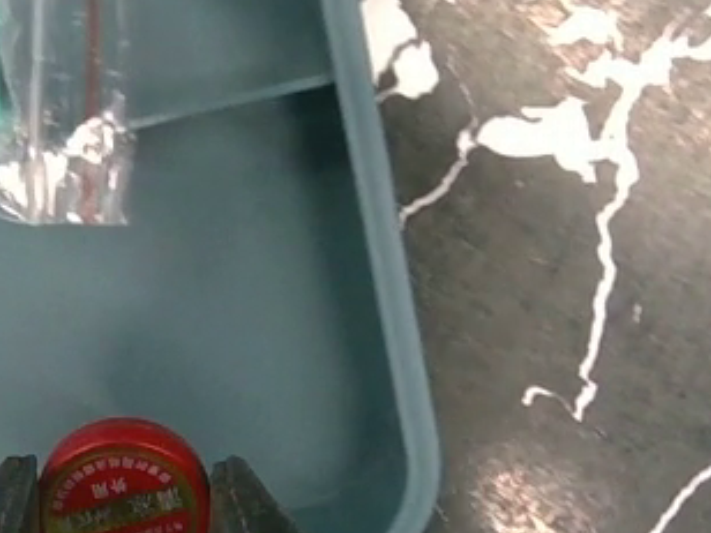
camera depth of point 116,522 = 13.7 centimetres
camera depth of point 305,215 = 17.3 centimetres
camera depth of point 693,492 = 18.2 centimetres
